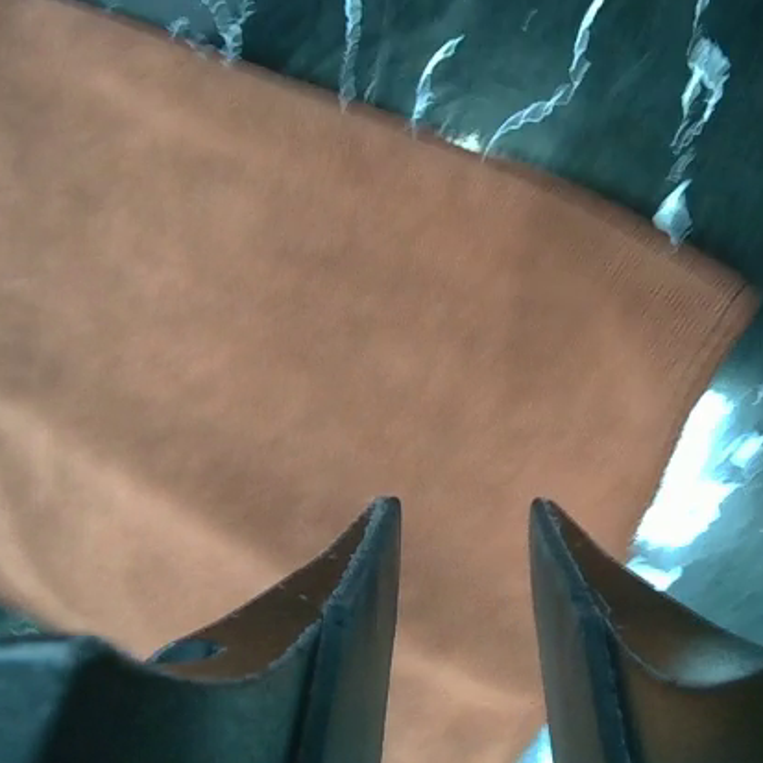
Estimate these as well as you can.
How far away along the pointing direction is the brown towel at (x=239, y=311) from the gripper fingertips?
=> 106 millimetres.
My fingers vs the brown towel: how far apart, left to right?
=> 77 millimetres to the left.
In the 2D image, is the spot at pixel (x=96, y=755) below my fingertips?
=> Yes.
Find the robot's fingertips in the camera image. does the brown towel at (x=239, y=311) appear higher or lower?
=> Higher.
